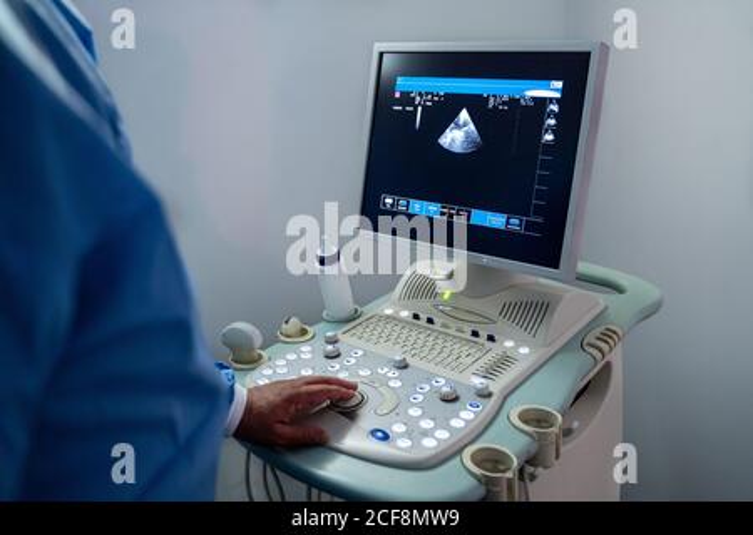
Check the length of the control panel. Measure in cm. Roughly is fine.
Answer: 51 cm or so.
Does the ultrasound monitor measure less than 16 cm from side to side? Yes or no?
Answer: no
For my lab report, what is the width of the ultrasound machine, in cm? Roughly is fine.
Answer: Around 57 cm across.
